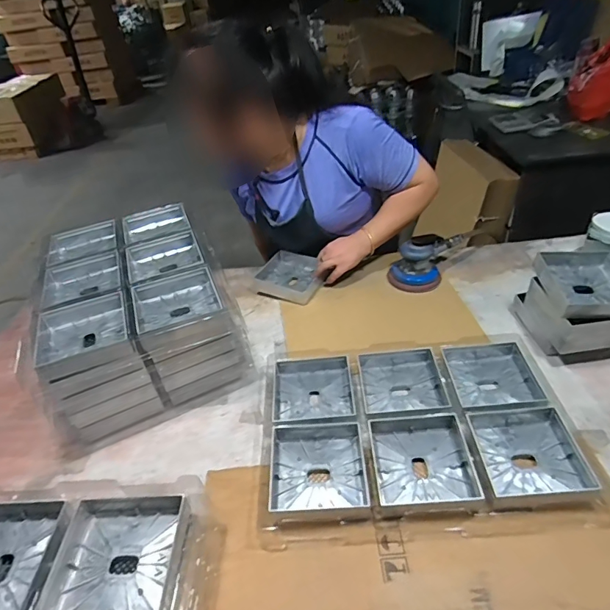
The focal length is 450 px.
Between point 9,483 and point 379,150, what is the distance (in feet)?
3.05

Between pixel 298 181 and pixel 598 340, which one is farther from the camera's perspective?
pixel 298 181

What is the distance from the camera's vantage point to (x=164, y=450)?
74.9cm

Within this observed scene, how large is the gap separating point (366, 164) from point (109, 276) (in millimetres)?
590

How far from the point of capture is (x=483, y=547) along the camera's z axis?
57.4 cm

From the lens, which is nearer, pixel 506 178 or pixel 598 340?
pixel 598 340

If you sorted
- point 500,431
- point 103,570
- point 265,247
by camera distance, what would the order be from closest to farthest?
point 103,570 → point 500,431 → point 265,247

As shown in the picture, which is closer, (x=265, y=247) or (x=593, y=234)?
(x=593, y=234)

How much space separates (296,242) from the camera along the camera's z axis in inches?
42.27

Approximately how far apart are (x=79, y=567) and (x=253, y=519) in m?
0.22

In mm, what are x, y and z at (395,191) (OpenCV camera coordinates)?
(210, -265, 1055)

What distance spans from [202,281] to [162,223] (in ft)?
0.99

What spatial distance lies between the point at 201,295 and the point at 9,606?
48.9cm

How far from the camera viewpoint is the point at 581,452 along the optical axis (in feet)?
2.09

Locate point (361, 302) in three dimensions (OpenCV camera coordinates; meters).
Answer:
(0.134, -0.006, 1.059)

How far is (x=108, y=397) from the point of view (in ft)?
2.43

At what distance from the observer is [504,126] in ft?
6.45

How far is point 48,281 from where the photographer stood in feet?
2.92

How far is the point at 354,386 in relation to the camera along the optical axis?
784 mm

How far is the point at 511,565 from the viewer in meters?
0.56

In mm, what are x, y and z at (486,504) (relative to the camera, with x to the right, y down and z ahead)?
(240, 264, 597)

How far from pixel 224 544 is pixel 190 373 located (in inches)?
11.17

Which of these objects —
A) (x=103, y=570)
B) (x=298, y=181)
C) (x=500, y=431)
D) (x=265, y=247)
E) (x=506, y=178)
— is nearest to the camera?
(x=103, y=570)
